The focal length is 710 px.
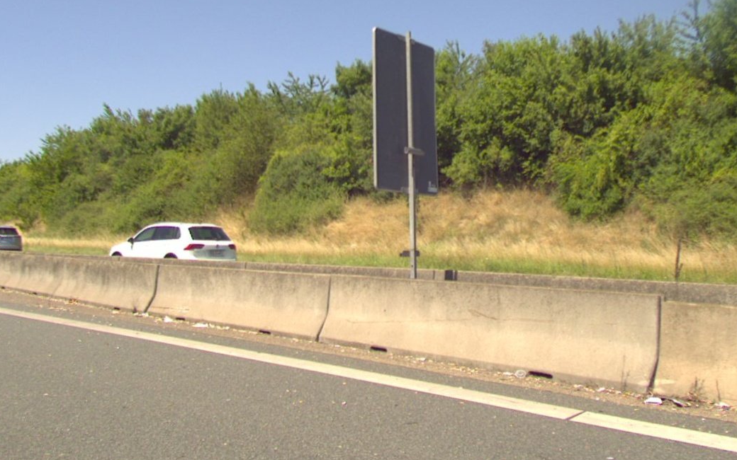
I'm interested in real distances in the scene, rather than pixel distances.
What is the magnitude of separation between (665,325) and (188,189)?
4856 centimetres

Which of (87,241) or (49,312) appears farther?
(87,241)

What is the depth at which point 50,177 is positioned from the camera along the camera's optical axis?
217ft

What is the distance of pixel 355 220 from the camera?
40154 millimetres

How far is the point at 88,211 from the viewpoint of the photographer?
193 ft

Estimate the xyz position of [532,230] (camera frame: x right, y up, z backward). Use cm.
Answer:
(760, -1, -3286)

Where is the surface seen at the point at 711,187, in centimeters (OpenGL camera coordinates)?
(1384, 168, -2866)

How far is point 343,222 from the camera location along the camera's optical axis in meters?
41.6

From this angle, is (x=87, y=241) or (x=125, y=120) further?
(x=125, y=120)

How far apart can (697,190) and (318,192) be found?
21629mm

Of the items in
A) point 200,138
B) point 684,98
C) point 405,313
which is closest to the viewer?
point 405,313

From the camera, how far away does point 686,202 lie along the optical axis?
96.5 feet

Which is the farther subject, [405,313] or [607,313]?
[405,313]

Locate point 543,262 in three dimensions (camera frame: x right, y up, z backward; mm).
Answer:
(6704, -1218, -27266)

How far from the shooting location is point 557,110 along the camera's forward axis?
3468 centimetres

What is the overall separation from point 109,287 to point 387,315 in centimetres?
666

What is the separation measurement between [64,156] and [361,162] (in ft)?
117

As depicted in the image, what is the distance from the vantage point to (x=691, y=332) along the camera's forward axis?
230 inches

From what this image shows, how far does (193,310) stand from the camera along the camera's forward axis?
1050 cm

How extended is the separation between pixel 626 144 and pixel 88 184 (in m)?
48.2

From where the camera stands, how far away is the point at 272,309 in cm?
934

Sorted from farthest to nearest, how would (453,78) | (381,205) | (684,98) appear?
(453,78) > (381,205) > (684,98)

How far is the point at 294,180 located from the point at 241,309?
115 ft
